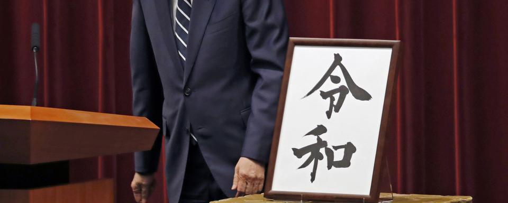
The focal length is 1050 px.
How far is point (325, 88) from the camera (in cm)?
354.5
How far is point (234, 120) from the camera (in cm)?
436.9
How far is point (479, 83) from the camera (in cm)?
584.9
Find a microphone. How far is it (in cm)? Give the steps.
Location: (35, 51)
Edge pixels: (35, 105), (36, 22)
Apparent size = √((36 − 35)² + (105 − 22)²) = 83 px
Physical size ≈ 36.0 cm
Distance from the camera = focal length × physical size / apparent size = 1050 × 36.0 / 83 = 455.4 cm
